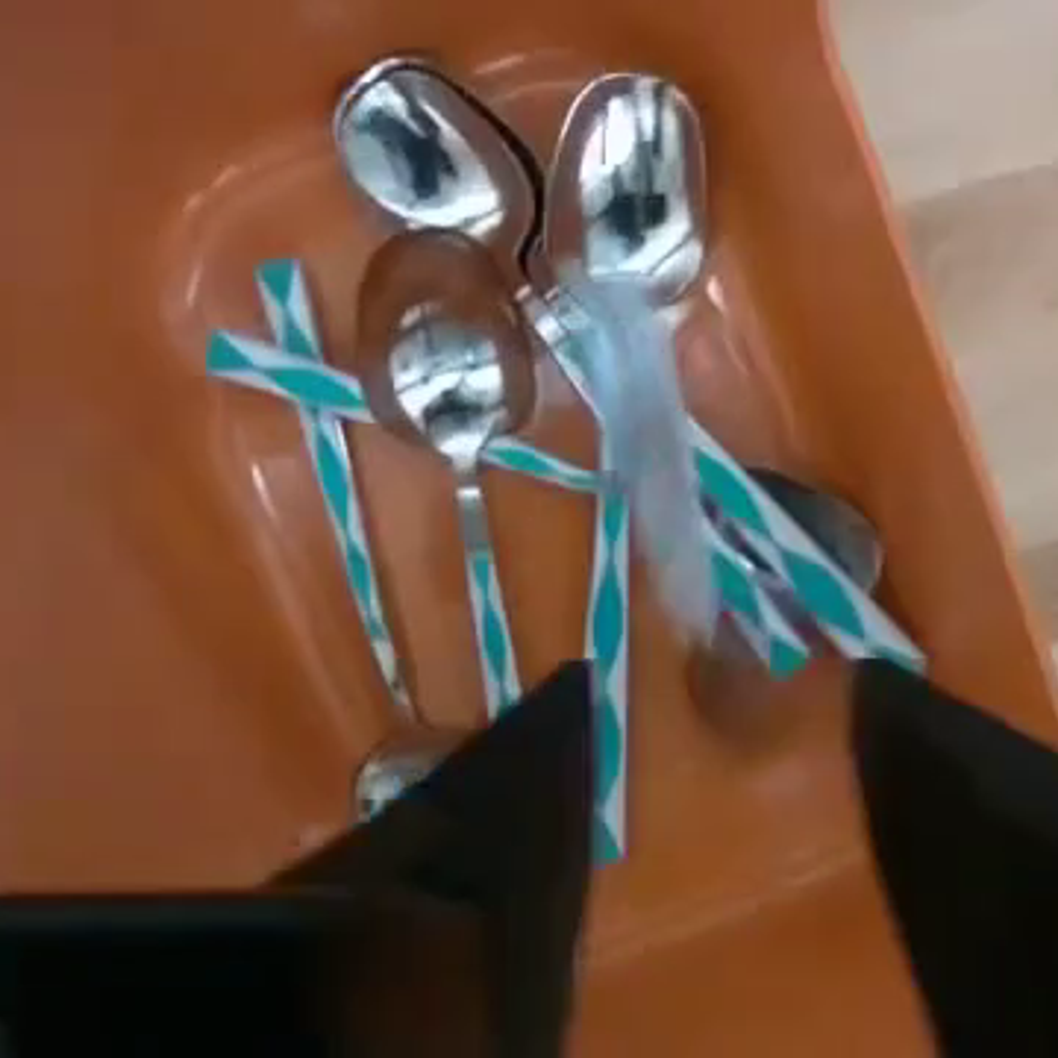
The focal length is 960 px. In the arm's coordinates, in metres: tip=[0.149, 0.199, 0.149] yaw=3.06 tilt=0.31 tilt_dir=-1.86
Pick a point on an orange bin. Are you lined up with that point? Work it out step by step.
Orange bin: pixel (4, 177)
Where the gripper would land: (642, 583)
Offset right in the picture ≈ -0.134 m
Offset up in the picture ≈ 0.088 m
Picture right, in the arm's axes = (cos(yaw), sin(yaw)) = (cos(3.06), sin(3.06)) = (-0.997, 0.082)
Picture up, in the arm's axes = (-sin(yaw), cos(yaw)) = (-0.082, -0.997)
Move = offset right × picture right + offset up × picture up = -0.134 × (-0.997, 0.082) + 0.088 × (-0.082, -0.997) = (0.126, -0.099) m
Goal = tip + move = (0.149, 0.199) + (0.126, -0.099) = (0.275, 0.100) m
Distance to move = √(0.126² + (-0.099)²) = 0.160 m
Lined up (within 0.02 m)? 0.160 ≥ 0.02, so no
